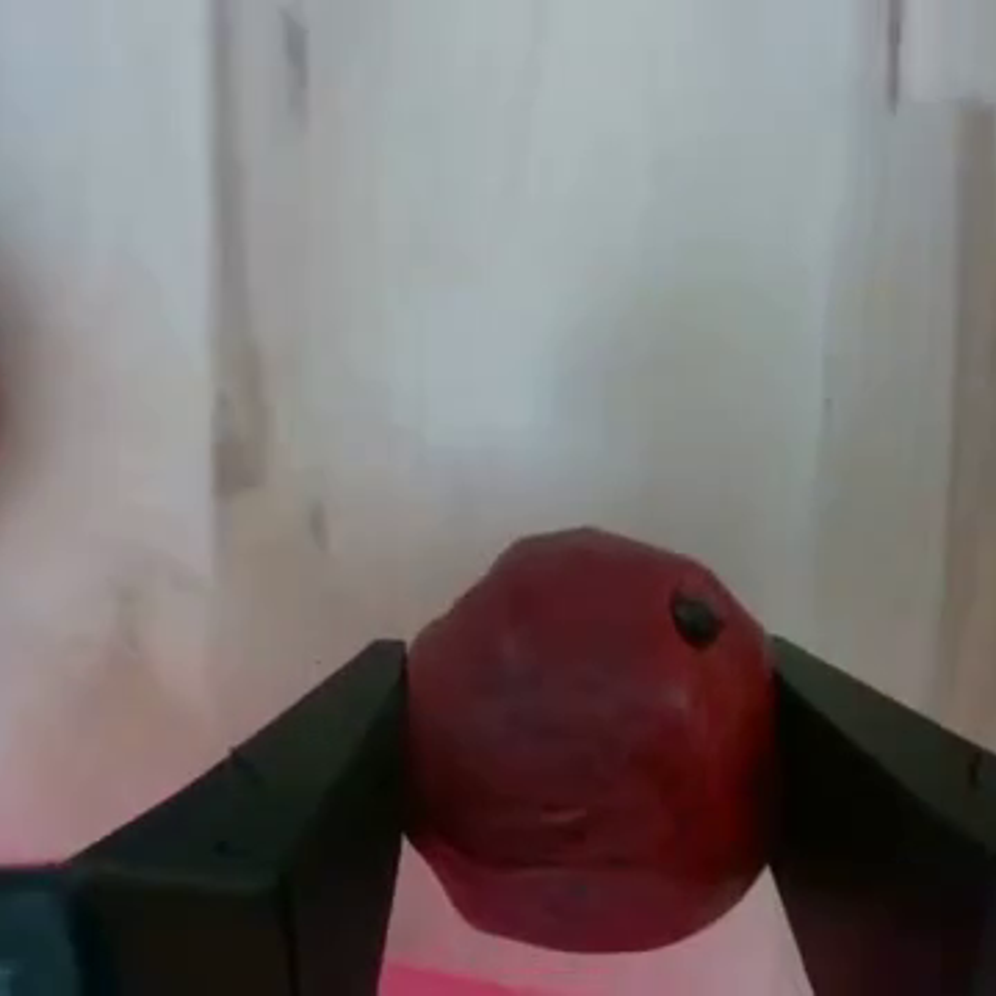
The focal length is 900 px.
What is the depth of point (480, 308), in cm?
12.5
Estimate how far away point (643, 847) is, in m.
0.082
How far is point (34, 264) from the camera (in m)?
0.135
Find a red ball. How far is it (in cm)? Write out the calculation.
Location: (587, 673)
Edge pixels: (410, 740), (773, 740)
Size in pixels = 773 − 410 = 363 px
Physical size ≈ 3.6 cm
Distance = focal length × physical size ÷ size in pixels = 900 × 3.6 ÷ 363 = 8.9 cm
